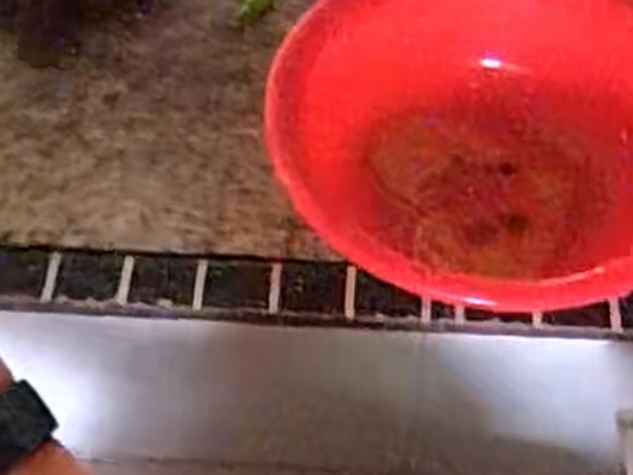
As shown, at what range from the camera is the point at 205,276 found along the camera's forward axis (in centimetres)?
59.6

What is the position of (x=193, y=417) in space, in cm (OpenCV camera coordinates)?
(-7.5, 11.0, 66.2)

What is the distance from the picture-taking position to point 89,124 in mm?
643

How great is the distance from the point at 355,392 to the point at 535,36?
0.231 metres

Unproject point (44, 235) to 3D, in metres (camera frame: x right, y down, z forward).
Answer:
(-0.151, -0.001, 0.600)

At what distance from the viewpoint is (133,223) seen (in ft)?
1.980

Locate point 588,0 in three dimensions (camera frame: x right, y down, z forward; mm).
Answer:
(154, -134, 617)

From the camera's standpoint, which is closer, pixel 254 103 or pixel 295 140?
pixel 295 140

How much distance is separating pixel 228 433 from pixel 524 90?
0.902 feet

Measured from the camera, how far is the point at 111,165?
63.0cm

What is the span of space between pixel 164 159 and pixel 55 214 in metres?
0.071

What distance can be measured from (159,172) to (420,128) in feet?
0.501

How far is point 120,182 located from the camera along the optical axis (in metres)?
0.623

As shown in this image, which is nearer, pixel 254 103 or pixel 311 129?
pixel 311 129

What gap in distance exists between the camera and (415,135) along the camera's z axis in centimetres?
62.1

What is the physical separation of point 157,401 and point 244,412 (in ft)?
0.173

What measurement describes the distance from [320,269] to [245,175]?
7.4 centimetres

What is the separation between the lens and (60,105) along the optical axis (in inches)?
25.62

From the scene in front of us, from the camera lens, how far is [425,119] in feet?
2.048

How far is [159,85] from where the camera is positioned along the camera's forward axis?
66.6 centimetres
